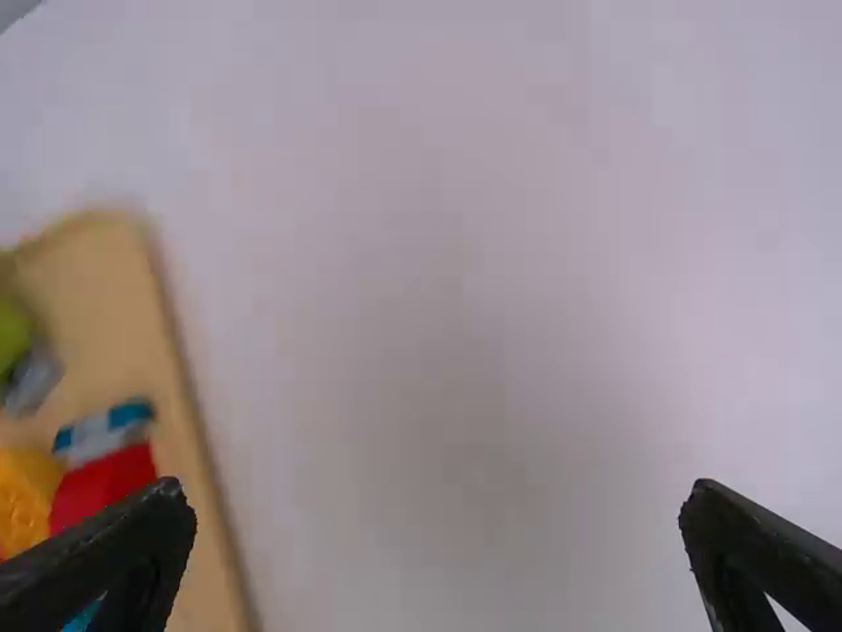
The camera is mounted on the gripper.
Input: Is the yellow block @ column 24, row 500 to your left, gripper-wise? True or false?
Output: True
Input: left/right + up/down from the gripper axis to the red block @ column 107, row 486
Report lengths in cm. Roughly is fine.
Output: Left by 13cm, then down by 8cm
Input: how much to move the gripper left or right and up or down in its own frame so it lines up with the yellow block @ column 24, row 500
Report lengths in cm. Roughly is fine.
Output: Left by 18cm, then down by 9cm
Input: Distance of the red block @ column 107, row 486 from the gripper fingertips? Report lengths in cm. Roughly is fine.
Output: 18cm
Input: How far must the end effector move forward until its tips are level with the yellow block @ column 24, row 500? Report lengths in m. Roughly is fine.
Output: 0.09m
